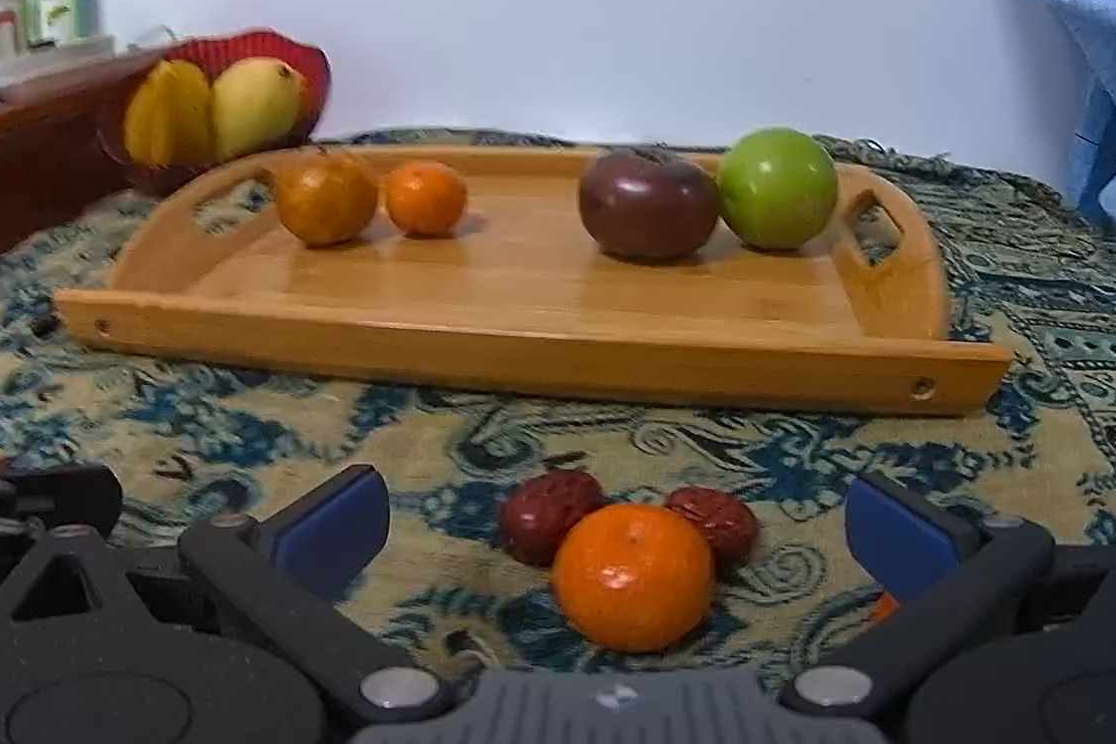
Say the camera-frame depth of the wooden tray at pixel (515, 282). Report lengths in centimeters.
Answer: Roughly 31.7cm from the viewpoint.
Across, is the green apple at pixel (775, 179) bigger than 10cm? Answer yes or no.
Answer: no
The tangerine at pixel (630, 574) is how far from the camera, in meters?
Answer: The camera is 0.155m from the tangerine at pixel (630, 574).
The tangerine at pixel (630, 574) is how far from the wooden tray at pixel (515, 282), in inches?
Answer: It's about 7.2in.
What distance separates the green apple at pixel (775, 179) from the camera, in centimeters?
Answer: 33.1cm, roughly.
